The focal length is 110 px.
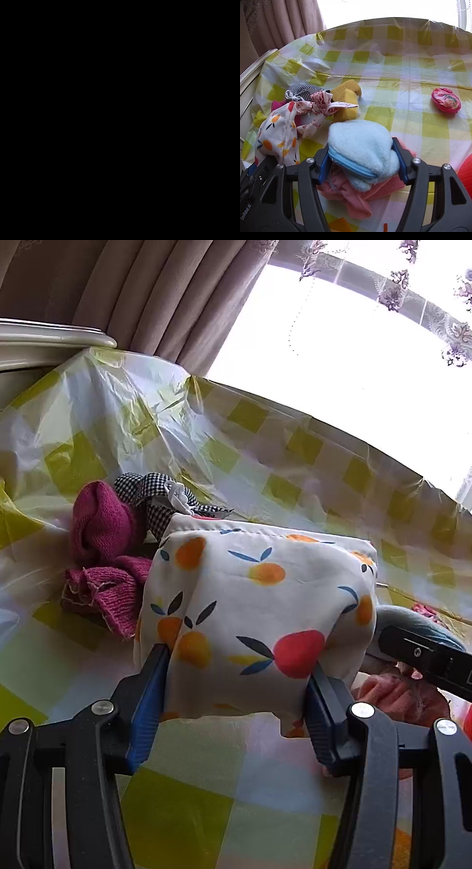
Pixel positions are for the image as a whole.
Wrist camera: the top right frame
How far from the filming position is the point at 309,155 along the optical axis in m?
0.190

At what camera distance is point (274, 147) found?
89 mm

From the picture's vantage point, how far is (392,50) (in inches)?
12.16

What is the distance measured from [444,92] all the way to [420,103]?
0.064m

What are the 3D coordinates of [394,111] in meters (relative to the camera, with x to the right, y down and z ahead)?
(0.075, -0.009, 0.207)

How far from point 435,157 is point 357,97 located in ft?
0.615

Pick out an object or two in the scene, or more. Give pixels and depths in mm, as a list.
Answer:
- crumpled pink cloth (355, 196): 86 mm
- small pink purse (446, 100): 154 mm
- light blue fleece pouch (362, 140): 93 mm
- floral ribbon cloth (321, 105): 184 mm

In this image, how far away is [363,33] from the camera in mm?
322

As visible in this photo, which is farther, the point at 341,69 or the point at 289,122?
the point at 341,69

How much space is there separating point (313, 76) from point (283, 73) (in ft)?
0.356

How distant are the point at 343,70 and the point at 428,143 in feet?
1.039

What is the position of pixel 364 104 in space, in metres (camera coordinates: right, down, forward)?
(0.018, -0.026, 0.240)

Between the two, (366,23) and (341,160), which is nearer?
(341,160)

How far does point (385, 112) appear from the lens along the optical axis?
0.211 metres

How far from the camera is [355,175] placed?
83 mm

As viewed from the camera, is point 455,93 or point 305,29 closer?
point 455,93

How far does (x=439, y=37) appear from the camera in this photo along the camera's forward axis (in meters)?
0.214

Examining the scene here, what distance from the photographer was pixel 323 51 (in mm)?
371
